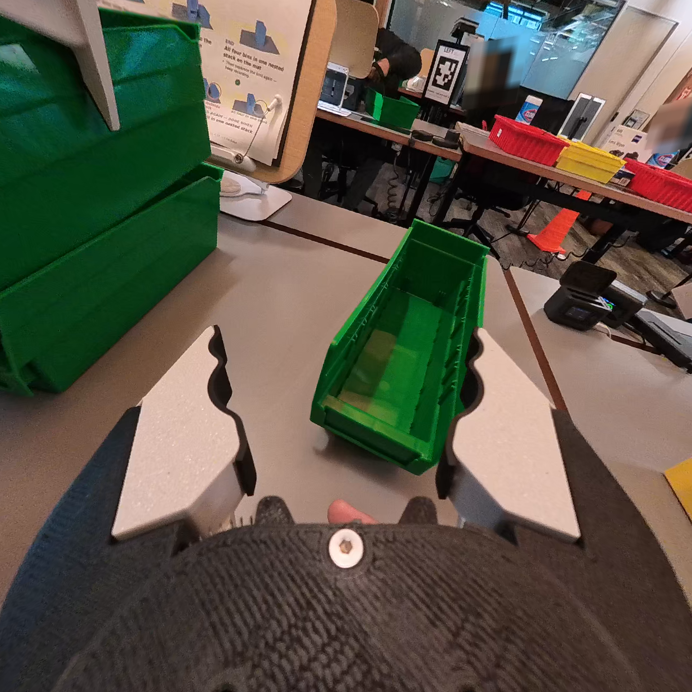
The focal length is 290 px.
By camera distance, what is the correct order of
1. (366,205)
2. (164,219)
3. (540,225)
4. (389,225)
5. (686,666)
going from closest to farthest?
(686,666)
(164,219)
(389,225)
(366,205)
(540,225)

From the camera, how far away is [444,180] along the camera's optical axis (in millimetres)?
3486

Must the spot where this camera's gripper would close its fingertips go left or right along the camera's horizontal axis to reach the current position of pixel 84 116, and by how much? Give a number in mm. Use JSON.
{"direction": "left", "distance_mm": 167}

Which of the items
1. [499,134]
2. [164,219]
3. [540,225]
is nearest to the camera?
[164,219]

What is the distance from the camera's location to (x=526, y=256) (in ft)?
8.76

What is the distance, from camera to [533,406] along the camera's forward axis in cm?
8.3

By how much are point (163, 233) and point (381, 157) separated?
1.57 meters

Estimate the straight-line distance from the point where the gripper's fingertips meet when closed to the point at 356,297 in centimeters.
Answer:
26.7

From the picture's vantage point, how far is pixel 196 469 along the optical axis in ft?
0.22

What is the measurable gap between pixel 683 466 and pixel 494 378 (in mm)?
392

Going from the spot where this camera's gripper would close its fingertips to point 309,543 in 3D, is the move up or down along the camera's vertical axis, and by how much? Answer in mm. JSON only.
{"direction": "down", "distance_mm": 49}

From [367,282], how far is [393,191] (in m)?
2.90

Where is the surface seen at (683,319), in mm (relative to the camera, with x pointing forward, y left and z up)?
(2505, -2913, 225)

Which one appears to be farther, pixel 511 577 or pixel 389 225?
pixel 389 225

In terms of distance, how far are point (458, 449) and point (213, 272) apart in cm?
38.6

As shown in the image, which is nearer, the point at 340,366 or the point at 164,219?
the point at 340,366

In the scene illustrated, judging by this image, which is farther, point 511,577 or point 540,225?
point 540,225

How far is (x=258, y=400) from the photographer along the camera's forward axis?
0.880 feet

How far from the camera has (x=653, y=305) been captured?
257.8 centimetres

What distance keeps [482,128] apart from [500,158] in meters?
1.00

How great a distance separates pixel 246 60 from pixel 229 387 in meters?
0.47

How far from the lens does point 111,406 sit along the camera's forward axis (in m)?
0.23

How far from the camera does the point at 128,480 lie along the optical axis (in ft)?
0.21

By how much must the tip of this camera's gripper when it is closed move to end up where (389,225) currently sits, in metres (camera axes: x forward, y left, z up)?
(0.464, -0.092, 0.241)

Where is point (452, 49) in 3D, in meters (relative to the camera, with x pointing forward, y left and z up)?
(1.864, -0.686, 1.901)

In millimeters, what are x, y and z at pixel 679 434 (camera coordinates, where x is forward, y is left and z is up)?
(374, -430, -115)

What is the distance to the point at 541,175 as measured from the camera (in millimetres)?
1465
